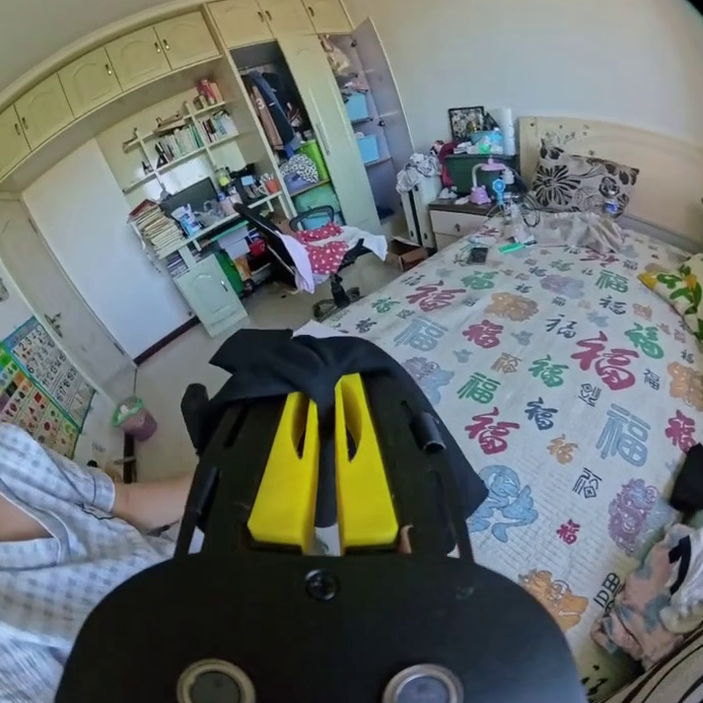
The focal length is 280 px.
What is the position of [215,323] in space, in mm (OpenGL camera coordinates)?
(-1229, 271, -2402)

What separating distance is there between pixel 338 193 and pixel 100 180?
2.213 m

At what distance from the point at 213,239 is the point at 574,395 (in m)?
2.485

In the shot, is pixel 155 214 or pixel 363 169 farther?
pixel 363 169

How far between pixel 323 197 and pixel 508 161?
161.0 cm

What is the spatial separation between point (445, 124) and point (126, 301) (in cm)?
334.5

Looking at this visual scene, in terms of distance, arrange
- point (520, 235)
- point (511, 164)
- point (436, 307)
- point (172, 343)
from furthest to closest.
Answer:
point (172, 343), point (511, 164), point (520, 235), point (436, 307)

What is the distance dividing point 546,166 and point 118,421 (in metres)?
3.238

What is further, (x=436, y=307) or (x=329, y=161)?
(x=329, y=161)

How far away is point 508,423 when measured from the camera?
612mm

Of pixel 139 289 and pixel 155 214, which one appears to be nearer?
pixel 155 214

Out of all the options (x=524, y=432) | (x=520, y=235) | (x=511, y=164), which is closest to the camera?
(x=524, y=432)

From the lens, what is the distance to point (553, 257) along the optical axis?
1.121m

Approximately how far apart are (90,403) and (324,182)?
8.556ft

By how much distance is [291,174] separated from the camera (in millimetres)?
2183

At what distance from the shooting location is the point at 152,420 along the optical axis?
1.708 m

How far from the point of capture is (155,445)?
1.578m

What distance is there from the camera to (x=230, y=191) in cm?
217.8

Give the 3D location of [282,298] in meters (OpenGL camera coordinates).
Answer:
(-0.647, 0.505, -2.628)

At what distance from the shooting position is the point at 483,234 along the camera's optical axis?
1440 mm

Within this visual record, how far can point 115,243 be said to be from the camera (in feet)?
6.470

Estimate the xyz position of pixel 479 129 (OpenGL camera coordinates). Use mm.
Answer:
(973, 1639, -1646)

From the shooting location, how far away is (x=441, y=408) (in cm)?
70.4
